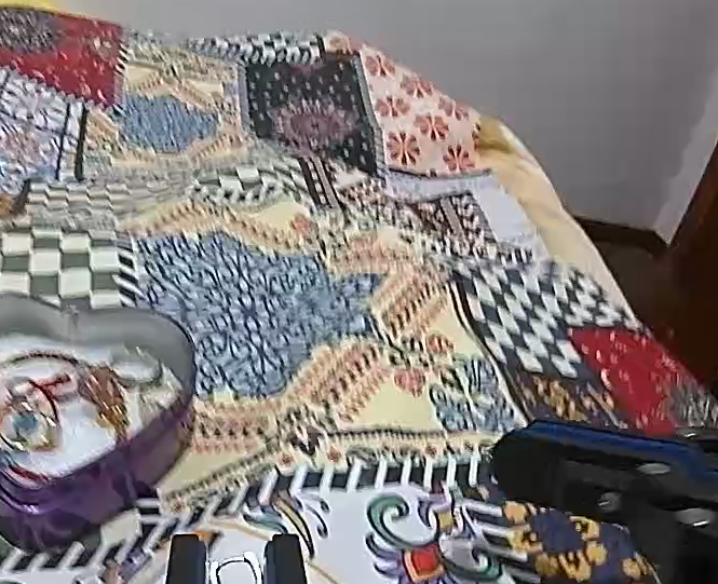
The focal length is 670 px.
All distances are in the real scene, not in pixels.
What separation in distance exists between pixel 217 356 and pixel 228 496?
0.10m

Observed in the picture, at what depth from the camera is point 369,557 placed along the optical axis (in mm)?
193

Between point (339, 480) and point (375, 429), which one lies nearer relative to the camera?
point (339, 480)

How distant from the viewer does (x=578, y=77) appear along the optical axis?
1.79 metres

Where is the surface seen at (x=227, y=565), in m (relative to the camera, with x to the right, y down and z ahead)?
(-0.036, 0.078, 0.176)

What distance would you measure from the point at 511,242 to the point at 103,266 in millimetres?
434

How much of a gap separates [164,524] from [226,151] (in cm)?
43.7

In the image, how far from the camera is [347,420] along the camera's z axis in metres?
0.24

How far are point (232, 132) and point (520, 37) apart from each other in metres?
1.24

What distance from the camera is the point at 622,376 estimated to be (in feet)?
1.26

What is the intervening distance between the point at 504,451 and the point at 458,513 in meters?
0.06

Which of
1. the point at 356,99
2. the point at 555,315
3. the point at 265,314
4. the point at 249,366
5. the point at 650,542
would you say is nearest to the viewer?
the point at 650,542

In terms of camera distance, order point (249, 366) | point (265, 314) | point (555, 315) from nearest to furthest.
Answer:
point (249, 366), point (265, 314), point (555, 315)

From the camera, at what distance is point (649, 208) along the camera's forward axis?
221.1 centimetres

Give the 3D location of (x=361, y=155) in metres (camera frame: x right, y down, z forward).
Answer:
(0.005, -0.145, 0.698)

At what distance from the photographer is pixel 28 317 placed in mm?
240

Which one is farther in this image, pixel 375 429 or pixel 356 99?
pixel 356 99

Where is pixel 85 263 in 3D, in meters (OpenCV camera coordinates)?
(-0.130, -0.016, 0.301)

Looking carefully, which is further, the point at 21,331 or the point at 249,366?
the point at 249,366

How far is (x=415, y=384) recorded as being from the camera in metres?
0.27

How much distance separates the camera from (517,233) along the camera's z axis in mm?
645

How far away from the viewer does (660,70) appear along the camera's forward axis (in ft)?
6.09

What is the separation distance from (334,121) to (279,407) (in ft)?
1.76
